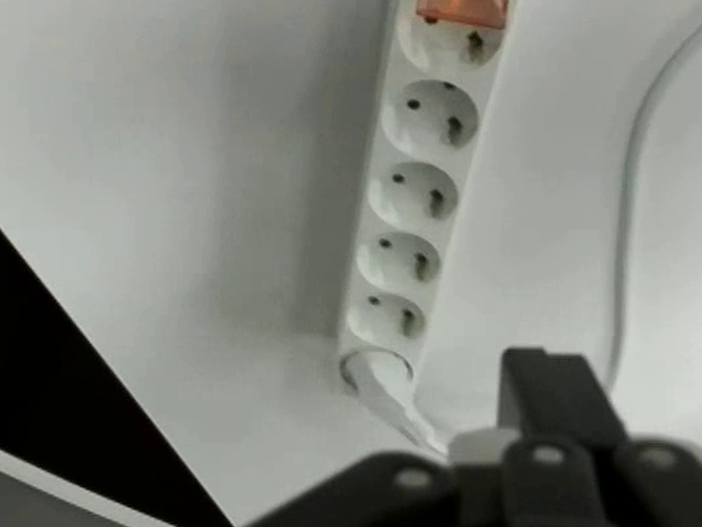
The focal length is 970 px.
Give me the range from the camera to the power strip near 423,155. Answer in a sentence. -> Measured from the camera, the power strip near 423,155 is 424 millimeters away.
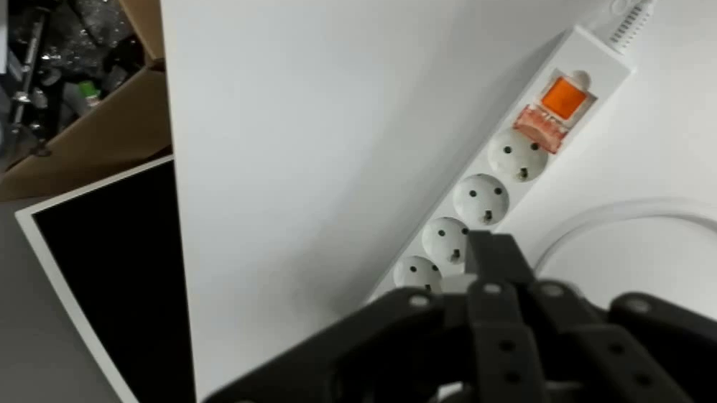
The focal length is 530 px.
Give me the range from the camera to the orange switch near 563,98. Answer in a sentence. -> Measured from the camera, the orange switch near 563,98 is 329 millimeters away.
